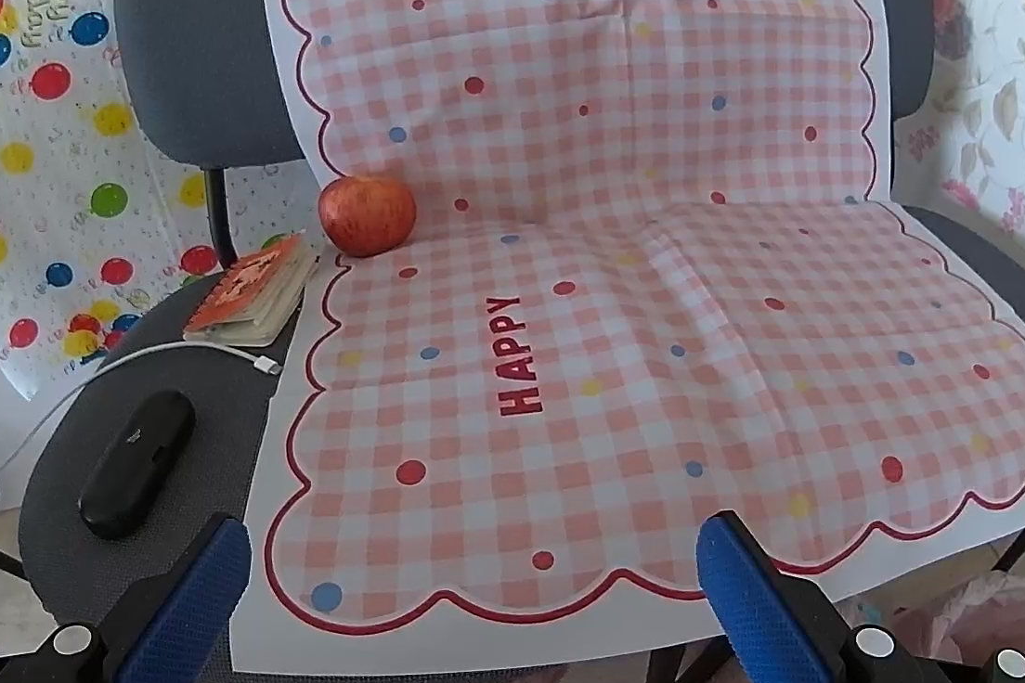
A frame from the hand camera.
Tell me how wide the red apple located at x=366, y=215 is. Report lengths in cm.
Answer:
Something like 8.3 centimeters.
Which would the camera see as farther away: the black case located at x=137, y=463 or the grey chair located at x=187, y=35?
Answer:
The grey chair is farther.
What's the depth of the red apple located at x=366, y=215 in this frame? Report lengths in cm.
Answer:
The red apple located at x=366, y=215 sits about 44.4 centimeters away.
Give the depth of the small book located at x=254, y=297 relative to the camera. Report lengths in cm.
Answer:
It's roughly 38.6 centimeters from the lens.
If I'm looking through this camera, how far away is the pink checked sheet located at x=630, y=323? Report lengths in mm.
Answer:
The camera is 339 millimeters from the pink checked sheet located at x=630, y=323.
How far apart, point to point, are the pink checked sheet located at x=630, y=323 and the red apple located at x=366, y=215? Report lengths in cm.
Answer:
Best guess: 22.9 centimeters.
